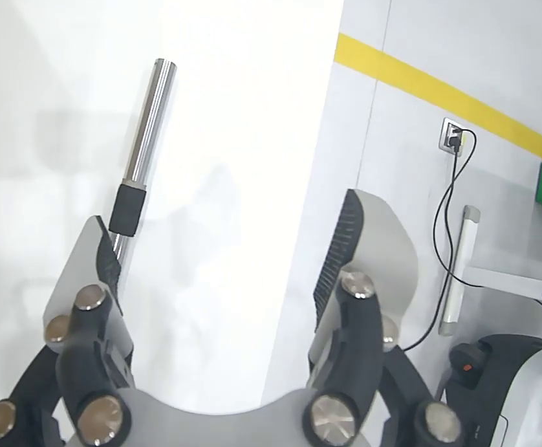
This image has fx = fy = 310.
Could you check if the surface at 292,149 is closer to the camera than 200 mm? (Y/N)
N
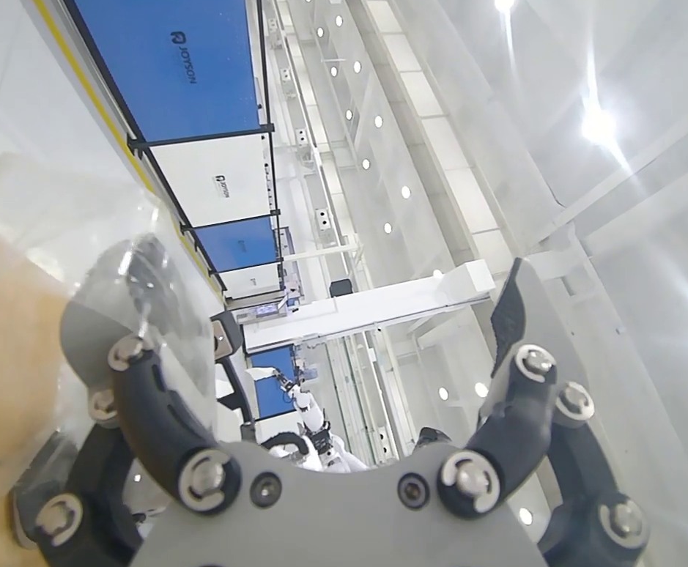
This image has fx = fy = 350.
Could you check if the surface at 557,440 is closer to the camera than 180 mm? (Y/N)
Y
